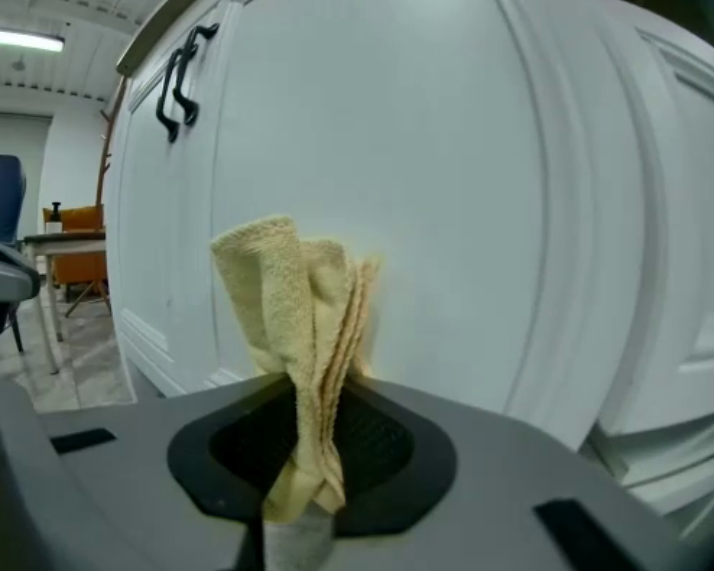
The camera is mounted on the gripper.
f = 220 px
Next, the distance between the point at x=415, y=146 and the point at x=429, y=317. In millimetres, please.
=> Around 79 mm, point to point.
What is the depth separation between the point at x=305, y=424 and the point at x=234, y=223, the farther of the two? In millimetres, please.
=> Something like 31 mm.
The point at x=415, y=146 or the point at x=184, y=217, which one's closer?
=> Should be the point at x=415, y=146.
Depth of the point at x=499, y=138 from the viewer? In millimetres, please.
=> That's 77 mm.
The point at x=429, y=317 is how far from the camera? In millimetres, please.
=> 102 mm from the camera.
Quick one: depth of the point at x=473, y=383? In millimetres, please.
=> It's roughly 100 mm from the lens.
